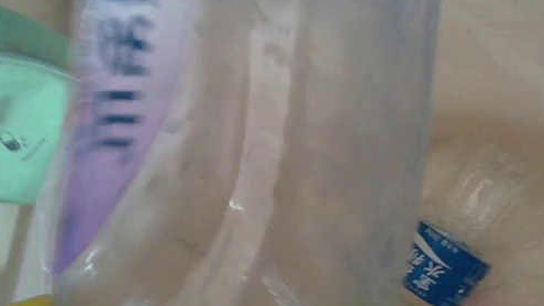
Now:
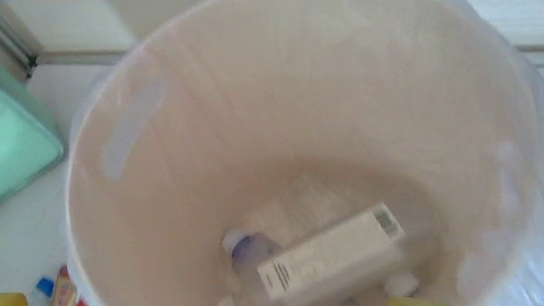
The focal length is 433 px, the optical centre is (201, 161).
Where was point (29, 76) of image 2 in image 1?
hidden
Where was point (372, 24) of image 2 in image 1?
out of view
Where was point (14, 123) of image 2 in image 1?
[62, 91]
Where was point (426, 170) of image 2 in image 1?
out of view
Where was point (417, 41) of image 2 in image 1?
out of view
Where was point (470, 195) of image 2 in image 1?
out of view
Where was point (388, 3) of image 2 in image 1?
out of view
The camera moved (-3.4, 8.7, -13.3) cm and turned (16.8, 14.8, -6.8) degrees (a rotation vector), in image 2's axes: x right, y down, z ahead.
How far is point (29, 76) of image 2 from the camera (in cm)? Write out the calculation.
In image 1: hidden, so can't triangulate
Depth by eye ≈ 86.5 cm
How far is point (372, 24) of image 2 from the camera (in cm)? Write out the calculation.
In image 1: out of view, so can't triangulate
Depth by eye ≈ 30.0 cm
